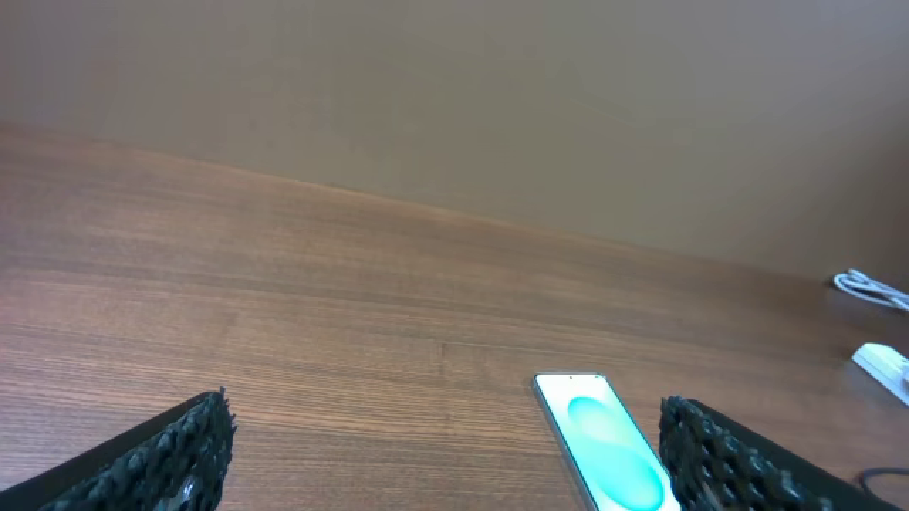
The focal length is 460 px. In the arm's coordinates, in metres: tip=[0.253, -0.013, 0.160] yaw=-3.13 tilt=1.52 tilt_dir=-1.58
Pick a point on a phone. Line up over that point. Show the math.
Phone: at (619, 473)
Going straight down, the gripper lands: below the image
Offset right in the image ≈ 0.162 m
Offset up in the image ≈ 0.136 m
Image right, in the arm's axes = (cos(yaw), sin(yaw)) = (cos(-3.13), sin(-3.13)) = (-1.000, -0.012)
Image up, in the arm's axes = (-sin(yaw), cos(yaw)) = (0.012, -1.000)
Move = offset right × image right + offset up × image up = 0.162 × (-1.000, -0.012) + 0.136 × (0.012, -1.000) = (-0.160, -0.138) m
New position = tip + move = (0.253, -0.013) + (-0.160, -0.138) = (0.093, -0.151) m
Length of the move = √((-0.160)² + (-0.138)²) = 0.211 m
Already lined up (within 0.02 m)? 0.211 ≥ 0.02, so no
